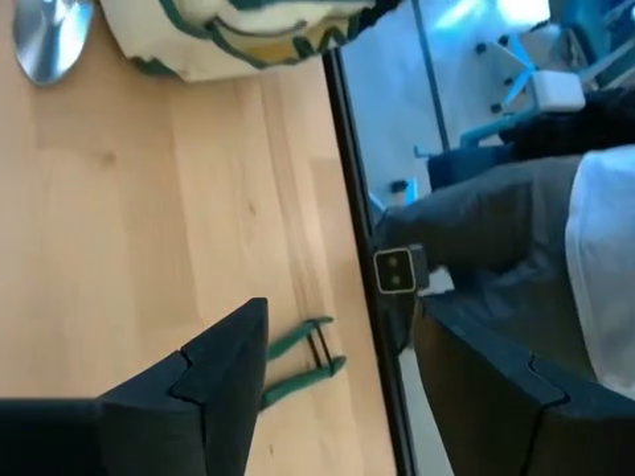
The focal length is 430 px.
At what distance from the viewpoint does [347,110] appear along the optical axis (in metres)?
0.480

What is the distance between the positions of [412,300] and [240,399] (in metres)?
0.367

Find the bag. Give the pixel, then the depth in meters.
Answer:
[230,32], 0.266 meters

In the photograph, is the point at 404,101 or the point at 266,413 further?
the point at 404,101

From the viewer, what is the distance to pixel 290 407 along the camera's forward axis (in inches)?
14.15

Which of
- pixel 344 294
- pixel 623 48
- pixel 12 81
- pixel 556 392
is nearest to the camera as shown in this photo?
pixel 556 392

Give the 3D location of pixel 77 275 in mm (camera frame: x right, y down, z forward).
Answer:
(-156, 25, 270)

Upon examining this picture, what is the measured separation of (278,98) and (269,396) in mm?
273

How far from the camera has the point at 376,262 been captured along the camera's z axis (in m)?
0.441

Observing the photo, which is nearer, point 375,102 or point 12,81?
point 12,81

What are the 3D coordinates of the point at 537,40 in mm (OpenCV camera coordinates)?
(1535, -1382, 3043)

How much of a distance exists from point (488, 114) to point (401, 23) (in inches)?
33.63

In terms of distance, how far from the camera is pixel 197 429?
2.17 inches

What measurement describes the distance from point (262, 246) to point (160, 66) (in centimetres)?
16.3

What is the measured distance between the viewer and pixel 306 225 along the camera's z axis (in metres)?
0.410

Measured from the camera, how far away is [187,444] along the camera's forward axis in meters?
0.052

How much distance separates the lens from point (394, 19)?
7.089 feet

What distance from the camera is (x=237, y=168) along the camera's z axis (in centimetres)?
36.9
